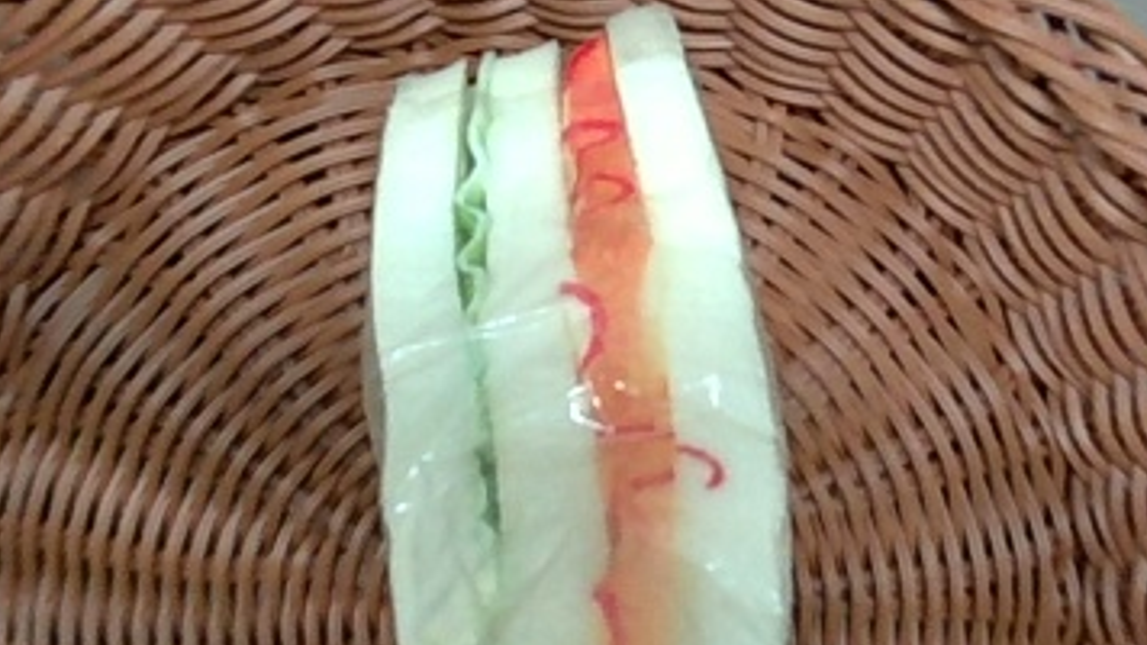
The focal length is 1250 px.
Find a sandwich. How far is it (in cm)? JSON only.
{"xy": [584, 491], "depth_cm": 14.7}
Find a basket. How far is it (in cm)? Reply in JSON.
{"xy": [1064, 362], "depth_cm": 23.7}
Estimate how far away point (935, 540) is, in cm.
24.3
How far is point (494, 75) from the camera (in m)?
0.175
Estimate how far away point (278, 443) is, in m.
0.241
